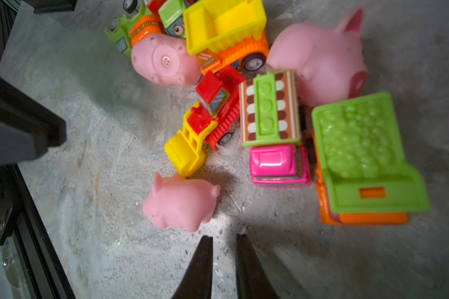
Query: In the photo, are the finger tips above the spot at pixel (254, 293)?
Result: Yes.
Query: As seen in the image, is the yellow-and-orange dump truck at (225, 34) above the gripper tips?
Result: Yes.
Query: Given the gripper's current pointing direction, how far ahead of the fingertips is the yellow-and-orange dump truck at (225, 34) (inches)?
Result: Around 1.4 in to go.
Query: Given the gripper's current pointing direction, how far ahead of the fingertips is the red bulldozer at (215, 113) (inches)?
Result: Around 1.0 in to go.
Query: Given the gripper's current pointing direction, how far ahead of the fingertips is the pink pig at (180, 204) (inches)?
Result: Around 0.3 in to go.
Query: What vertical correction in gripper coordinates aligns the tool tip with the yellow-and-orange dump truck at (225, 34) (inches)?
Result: You'd move 3.8 in up.
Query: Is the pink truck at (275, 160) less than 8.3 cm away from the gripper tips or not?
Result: yes
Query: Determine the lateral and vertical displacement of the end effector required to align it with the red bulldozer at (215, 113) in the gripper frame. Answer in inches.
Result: It's 0.1 in to the left and 2.5 in up in the gripper's frame.
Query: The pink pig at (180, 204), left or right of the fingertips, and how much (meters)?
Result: Estimate: 0.022 m to the left.
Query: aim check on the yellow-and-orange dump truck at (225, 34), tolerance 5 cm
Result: no
